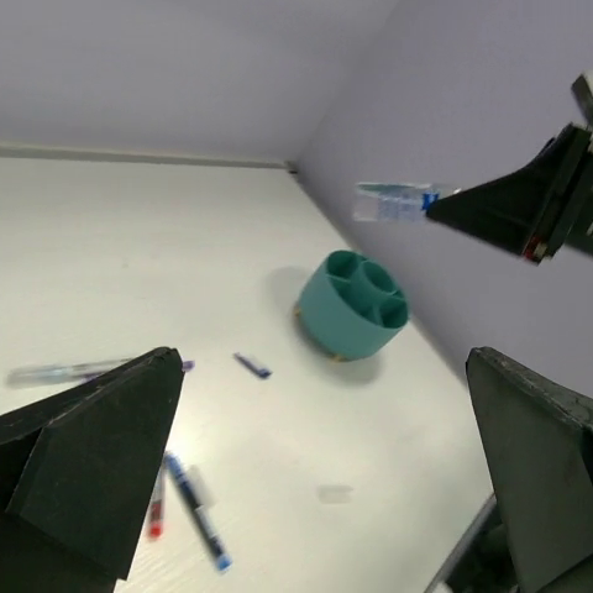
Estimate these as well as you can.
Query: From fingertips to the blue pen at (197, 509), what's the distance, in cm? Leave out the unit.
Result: 36.0
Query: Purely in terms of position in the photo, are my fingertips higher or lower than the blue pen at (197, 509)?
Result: higher
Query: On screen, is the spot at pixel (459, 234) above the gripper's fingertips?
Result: yes
